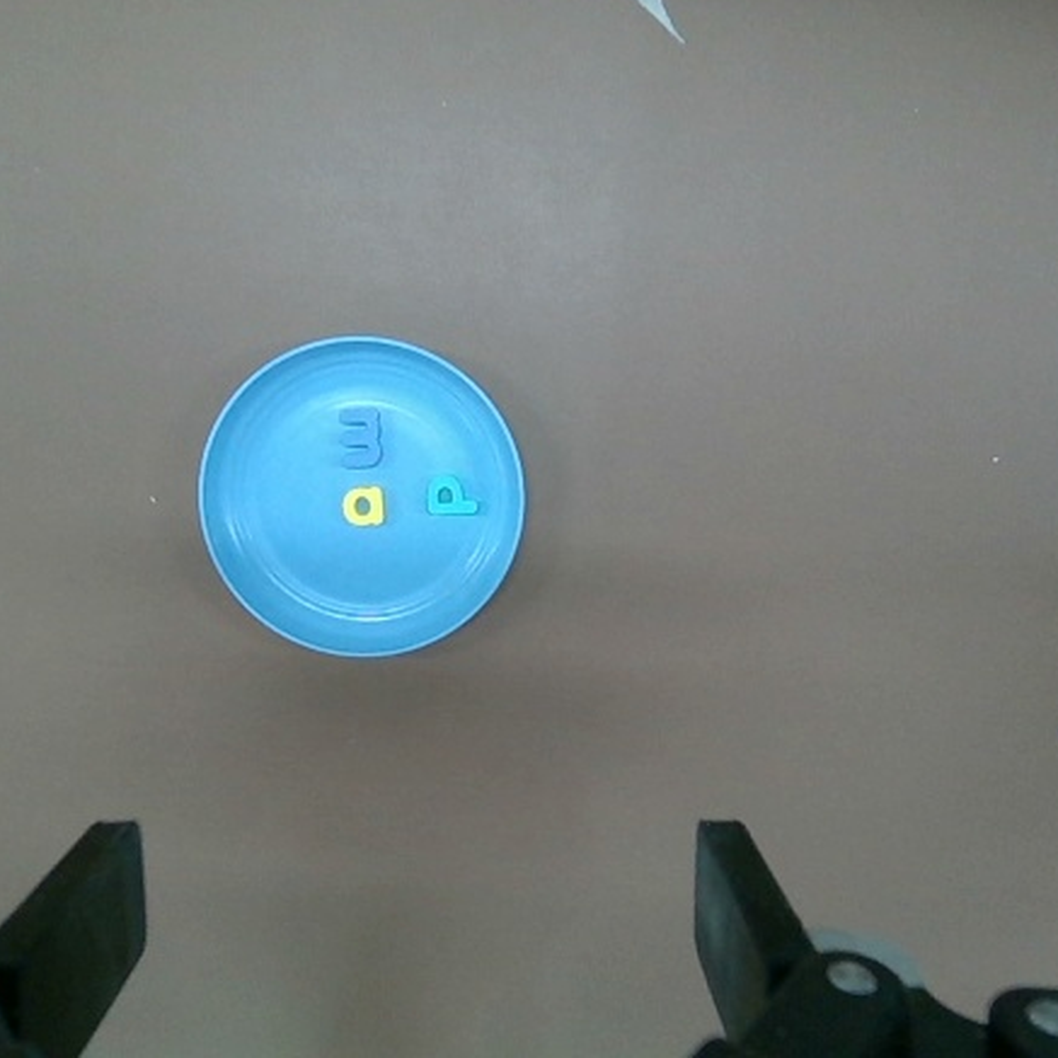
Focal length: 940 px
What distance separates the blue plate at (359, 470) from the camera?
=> 23.0 inches.
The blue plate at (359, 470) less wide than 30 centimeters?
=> yes
